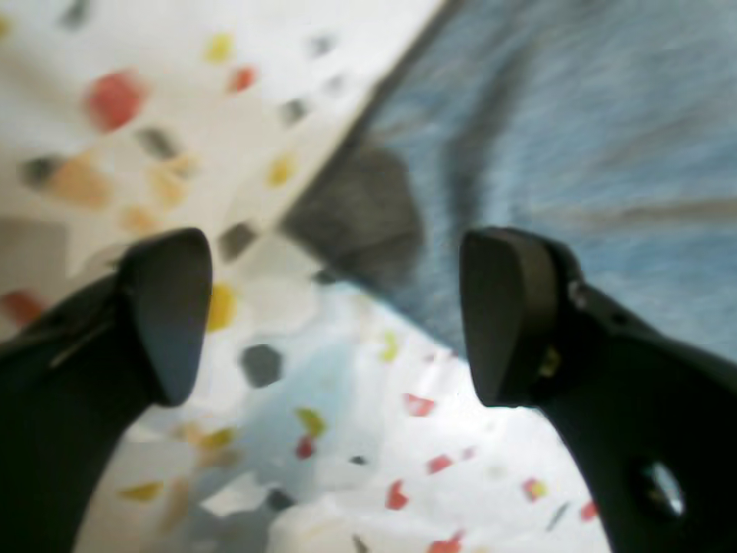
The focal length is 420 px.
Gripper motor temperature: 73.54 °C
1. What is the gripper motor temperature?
The gripper motor temperature is 73.54 °C.
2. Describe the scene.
Two dark gripper fingers reach in from the left and right edges over a white surface speckled with red, yellow, orange and grey flecks. A blue-grey piece of cloth lies across the upper right, with one corner pointing between the fingers. The picture is rather blurry.
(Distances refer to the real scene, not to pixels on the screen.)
3. The spot at pixel (530, 28) and the spot at pixel (539, 529): distance?
approx. 185 mm
4. Length of the straight line joining the spot at pixel (405, 299) and the spot at pixel (144, 220)?
approx. 81 mm
5. What's the depth to the spot @ (613, 153)?
approx. 149 mm
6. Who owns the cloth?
I can't tell who owns it from the photo.
7. Measure how far the spot @ (613, 153) and the spot at pixel (381, 120) are from each other.
approx. 84 mm
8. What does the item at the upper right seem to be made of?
It seems to be made of soft woven or knitted fabric.
